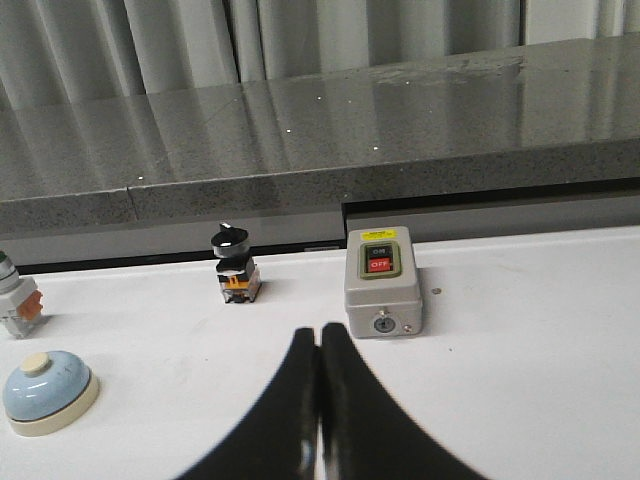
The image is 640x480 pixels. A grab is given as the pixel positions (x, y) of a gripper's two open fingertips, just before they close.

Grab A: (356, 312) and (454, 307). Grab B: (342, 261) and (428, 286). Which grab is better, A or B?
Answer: B

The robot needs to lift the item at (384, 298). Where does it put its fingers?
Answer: [[337, 286], [429, 281]]

